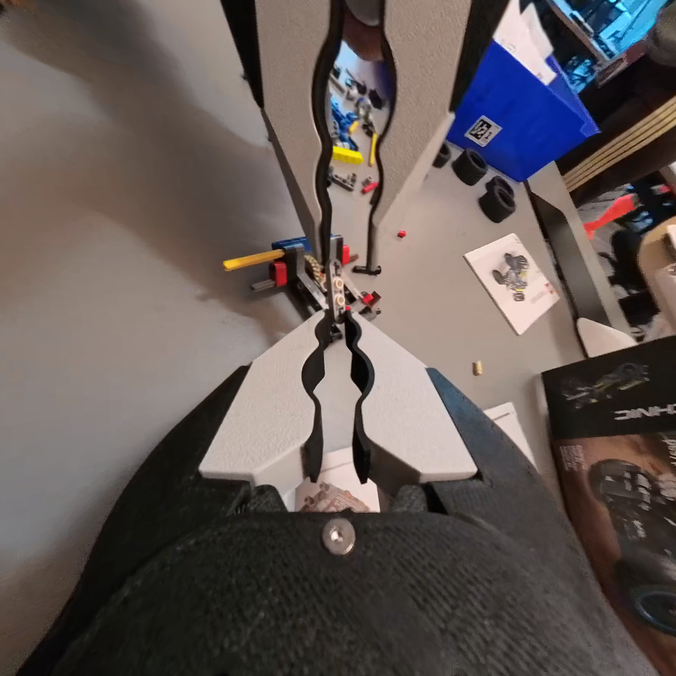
**Question:** Is the surface at (59,5) nearer to the camera than the surface at (193,501), or the other way round?
A: the surface at (193,501)
B: the surface at (59,5)
**Answer:** A: the surface at (193,501)

**Question:** Which one is less deep in the scene, the surface at (62,124) or the surface at (312,339)?
A: the surface at (62,124)
B: the surface at (312,339)
**Answer:** B: the surface at (312,339)

**Question:** Which is closer: the surface at (434,315), the surface at (297,408)?
A: the surface at (297,408)
B: the surface at (434,315)
**Answer:** A: the surface at (297,408)

**Question:** Please give distance of the surface at (62,124) from the surface at (312,339).
A: 290 mm
B: 202 mm
C: 416 mm
**Answer:** B: 202 mm

